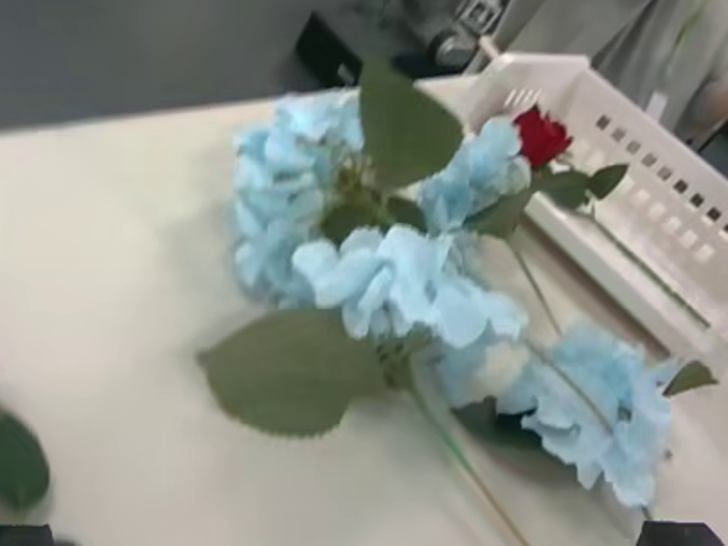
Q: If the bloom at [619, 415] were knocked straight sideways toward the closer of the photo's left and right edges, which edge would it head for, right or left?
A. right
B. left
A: A.
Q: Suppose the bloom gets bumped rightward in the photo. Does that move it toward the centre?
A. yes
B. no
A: B.
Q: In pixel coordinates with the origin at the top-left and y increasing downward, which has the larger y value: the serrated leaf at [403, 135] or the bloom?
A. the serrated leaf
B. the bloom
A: B.
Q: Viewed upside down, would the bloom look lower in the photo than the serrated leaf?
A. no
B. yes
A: A.
